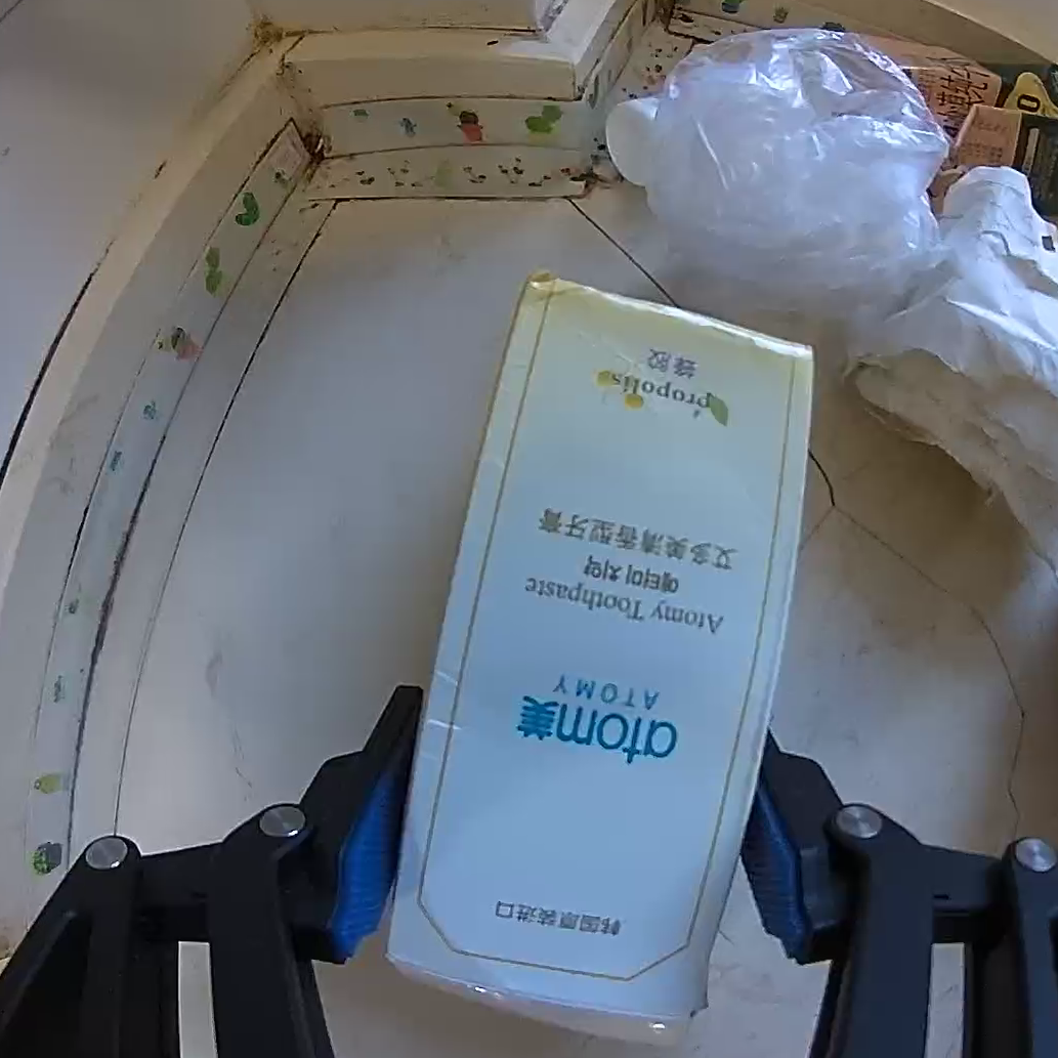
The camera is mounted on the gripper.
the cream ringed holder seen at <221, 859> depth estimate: not in this picture
